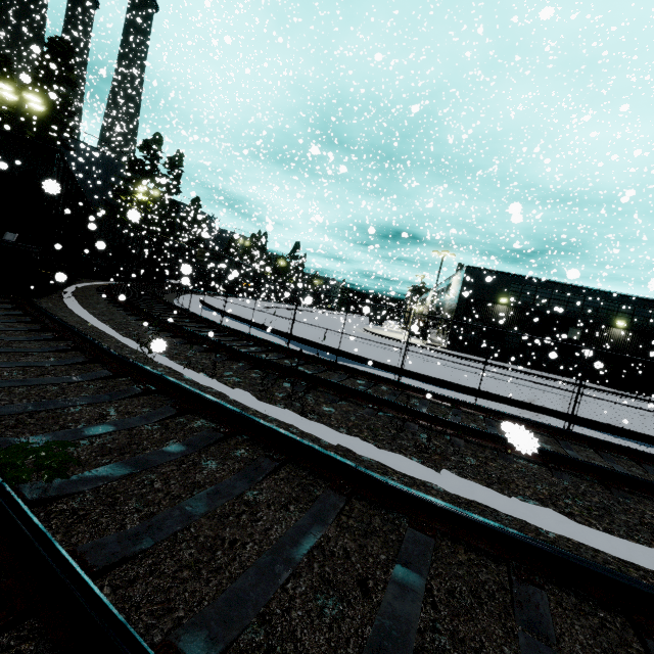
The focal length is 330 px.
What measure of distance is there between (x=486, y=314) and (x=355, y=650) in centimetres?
3168

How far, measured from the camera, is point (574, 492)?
4227 mm

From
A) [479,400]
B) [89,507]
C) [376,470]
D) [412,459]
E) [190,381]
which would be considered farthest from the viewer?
[479,400]

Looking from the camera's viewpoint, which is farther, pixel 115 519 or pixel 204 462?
pixel 204 462

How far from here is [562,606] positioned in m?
2.21

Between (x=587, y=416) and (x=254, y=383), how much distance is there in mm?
10374

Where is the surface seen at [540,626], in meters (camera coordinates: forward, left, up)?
(2.00, -1.30, -1.83)

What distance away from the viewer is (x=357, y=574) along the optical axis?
2111mm

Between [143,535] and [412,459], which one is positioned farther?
[412,459]

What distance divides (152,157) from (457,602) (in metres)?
44.1

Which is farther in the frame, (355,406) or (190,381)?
(355,406)

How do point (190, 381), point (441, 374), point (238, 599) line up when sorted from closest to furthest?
point (238, 599) < point (190, 381) < point (441, 374)

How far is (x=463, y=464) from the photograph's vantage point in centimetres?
444

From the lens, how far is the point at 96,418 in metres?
3.40

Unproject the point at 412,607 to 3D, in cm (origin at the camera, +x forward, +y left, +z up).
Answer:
(195, -51, -168)

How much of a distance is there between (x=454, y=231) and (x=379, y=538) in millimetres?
10745

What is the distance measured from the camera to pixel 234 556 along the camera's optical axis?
6.72ft

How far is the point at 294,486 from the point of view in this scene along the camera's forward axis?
2930mm

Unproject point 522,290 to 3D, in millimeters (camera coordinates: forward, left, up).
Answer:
(29266, -17514, 3247)

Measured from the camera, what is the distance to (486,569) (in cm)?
240

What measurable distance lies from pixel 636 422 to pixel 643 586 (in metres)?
12.3

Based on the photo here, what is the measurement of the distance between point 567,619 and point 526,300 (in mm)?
31914

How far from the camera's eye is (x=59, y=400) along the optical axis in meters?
3.59
